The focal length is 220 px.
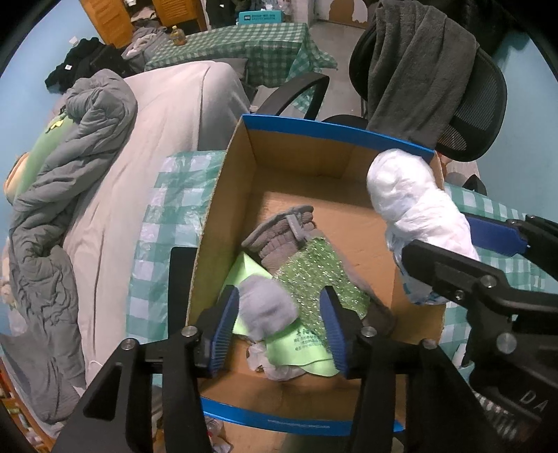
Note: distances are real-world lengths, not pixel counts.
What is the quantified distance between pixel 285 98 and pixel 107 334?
0.88 meters

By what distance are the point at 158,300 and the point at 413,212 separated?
313 millimetres

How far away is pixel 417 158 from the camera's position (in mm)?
86

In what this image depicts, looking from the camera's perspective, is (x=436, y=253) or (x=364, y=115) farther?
(x=364, y=115)

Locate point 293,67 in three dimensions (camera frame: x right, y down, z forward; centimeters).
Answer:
(9.7, -102.5, 101.2)

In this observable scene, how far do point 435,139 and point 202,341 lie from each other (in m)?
0.66

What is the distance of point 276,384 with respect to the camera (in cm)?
22.4

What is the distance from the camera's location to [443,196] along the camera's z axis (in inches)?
3.21

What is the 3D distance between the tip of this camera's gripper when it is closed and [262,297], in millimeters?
69

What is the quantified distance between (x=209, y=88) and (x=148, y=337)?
2.950ft

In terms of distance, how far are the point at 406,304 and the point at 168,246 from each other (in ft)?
1.07

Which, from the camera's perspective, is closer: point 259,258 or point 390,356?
point 390,356

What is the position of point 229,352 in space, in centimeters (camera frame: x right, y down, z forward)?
(-6.3, 15.4, 24.4)

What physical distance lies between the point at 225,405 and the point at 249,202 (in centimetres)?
24.7

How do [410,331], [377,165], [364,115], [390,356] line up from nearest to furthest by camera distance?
[390,356] < [377,165] < [410,331] < [364,115]

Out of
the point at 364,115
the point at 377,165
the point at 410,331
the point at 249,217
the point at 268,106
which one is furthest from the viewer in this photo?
the point at 364,115

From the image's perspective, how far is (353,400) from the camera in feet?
0.62

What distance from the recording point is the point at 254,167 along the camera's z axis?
286 millimetres

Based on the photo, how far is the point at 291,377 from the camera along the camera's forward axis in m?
0.22

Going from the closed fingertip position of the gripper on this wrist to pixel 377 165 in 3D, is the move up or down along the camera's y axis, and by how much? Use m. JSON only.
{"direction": "up", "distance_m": 0.069}

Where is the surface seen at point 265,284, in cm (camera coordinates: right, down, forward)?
(-1.2, 4.7, 20.2)

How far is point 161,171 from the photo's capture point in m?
0.32

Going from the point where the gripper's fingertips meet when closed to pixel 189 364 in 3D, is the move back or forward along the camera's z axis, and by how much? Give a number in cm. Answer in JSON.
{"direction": "back", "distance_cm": 7.0}

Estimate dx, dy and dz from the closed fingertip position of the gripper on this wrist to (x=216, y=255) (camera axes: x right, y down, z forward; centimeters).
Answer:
(-6.0, -1.4, 7.4)

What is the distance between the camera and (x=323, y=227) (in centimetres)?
27.8

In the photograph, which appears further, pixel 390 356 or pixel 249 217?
pixel 249 217

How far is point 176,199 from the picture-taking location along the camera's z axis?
0.988ft
